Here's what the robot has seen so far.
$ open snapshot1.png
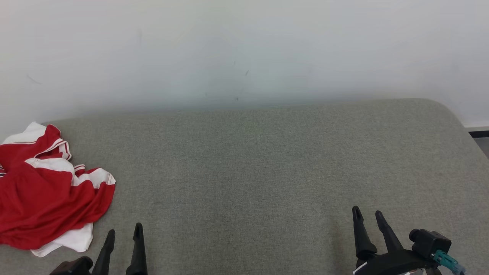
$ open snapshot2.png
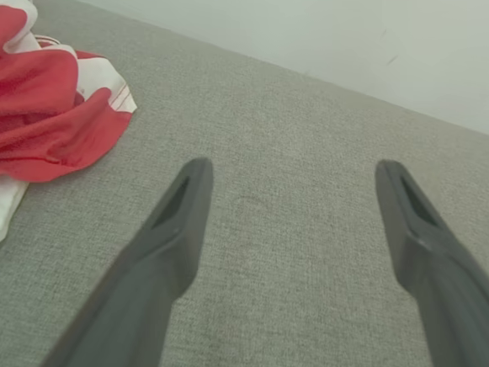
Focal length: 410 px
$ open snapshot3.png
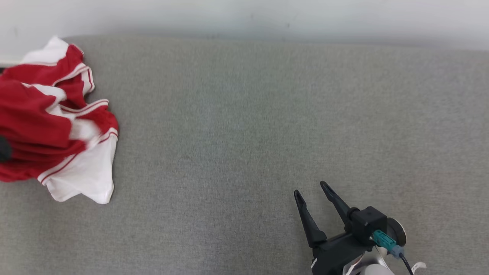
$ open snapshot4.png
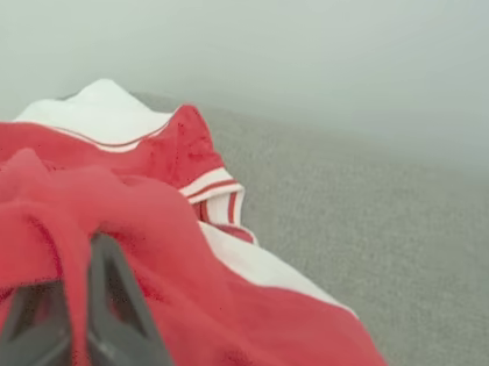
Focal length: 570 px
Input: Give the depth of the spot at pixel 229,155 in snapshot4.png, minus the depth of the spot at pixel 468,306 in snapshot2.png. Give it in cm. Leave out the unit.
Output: 30.4
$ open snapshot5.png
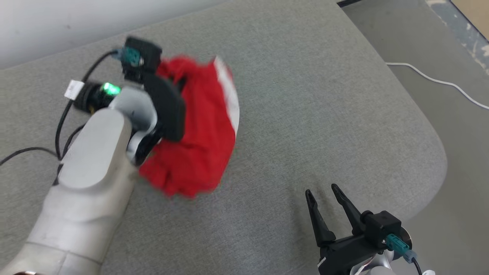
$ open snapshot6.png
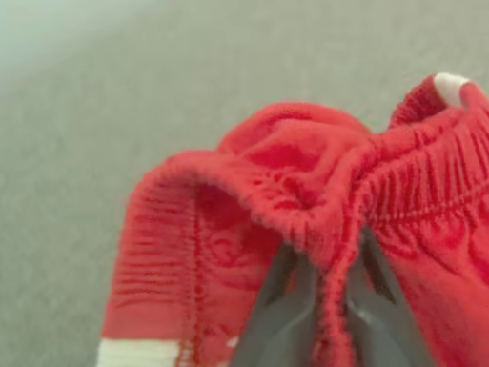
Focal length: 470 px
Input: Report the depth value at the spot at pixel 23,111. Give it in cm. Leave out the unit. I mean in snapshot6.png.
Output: 23.6
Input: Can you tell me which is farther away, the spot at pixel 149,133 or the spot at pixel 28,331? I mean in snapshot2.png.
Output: spot at pixel 149,133
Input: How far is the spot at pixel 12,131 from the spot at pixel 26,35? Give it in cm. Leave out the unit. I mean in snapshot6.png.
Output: 20.0
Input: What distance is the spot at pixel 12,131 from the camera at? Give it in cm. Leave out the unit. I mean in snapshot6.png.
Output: 22.9
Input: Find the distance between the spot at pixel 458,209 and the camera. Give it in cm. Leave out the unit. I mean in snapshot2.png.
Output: 31.8
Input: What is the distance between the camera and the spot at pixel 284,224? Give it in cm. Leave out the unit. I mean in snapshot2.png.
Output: 25.2
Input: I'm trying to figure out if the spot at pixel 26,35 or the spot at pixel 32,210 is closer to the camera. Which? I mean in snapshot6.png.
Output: spot at pixel 32,210
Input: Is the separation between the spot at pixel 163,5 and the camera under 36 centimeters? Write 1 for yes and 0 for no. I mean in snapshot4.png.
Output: 0
